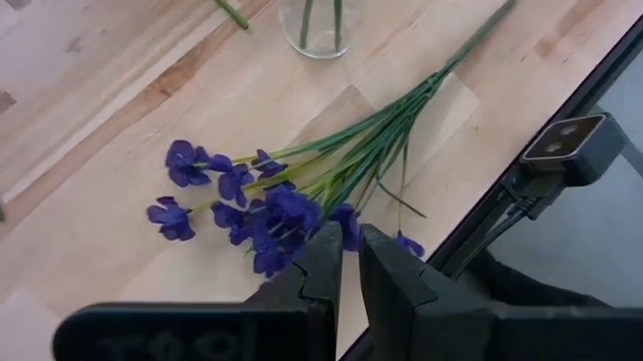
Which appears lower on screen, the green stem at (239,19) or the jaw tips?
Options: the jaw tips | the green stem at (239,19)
the jaw tips

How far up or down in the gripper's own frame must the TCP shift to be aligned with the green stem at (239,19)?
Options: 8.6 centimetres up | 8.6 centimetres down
8.6 centimetres up

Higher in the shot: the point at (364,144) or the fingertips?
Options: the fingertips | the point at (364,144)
the point at (364,144)

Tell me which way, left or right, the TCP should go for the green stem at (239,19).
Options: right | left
left

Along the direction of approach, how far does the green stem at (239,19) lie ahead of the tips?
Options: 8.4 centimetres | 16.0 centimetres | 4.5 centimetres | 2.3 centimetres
16.0 centimetres

